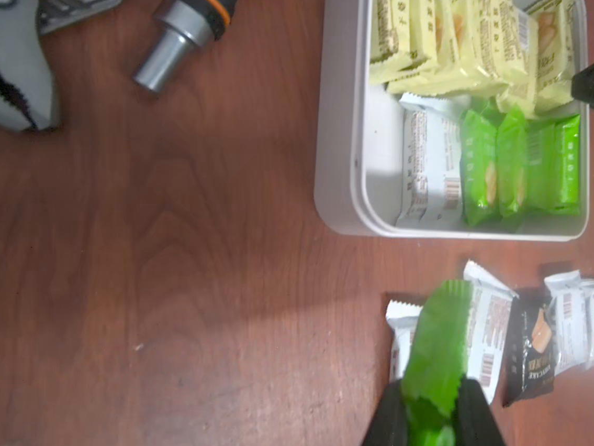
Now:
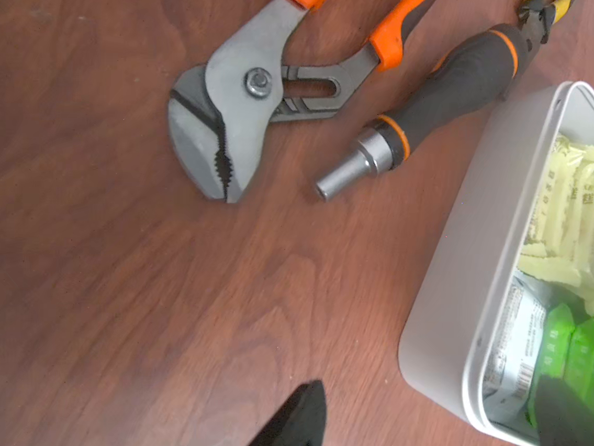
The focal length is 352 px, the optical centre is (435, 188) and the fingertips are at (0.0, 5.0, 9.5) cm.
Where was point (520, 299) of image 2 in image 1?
[425, 122]
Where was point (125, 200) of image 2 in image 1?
out of view
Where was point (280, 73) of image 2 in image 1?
out of view
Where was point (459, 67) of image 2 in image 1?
out of view
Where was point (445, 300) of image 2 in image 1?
[331, 144]
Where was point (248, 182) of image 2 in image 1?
[51, 102]
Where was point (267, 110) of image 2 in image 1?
[26, 18]
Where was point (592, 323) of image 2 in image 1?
[509, 119]
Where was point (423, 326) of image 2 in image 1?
[325, 177]
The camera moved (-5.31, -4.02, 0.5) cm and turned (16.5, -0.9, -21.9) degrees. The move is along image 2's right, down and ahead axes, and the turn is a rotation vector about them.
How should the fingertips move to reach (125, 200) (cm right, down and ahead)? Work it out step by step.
In image 1: out of view, so can't triangulate
Estimated depth ≈ 12.4 cm
Right of the camera = (x - centre x) * depth / focal length = (125 - 435) * 12.4 / 352 = -10.9 cm
Down from the camera = (y - centre y) * depth / focal length = (200 - 188) * 12.4 / 352 = 0.4 cm
Offset = (right, down, depth) - fingertips = (-10.9, 0.4, 12.4) - (0.0, 5.0, 9.5) = (-10.9, -4.6, 2.9) cm
Between the fingers? no
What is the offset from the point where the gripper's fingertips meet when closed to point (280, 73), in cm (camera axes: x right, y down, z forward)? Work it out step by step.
In image 1: out of view, so can't triangulate
Estimated depth ≈ 14.7 cm
Right of the camera ≈ -6.5 cm
Down from the camera ≈ -4.5 cm
Offset = (right, down, depth) - fingertips = (-6.5, -4.5, 14.7) - (0.0, 5.0, 9.5) = (-6.5, -9.5, 5.2) cm
Between the fingers? no
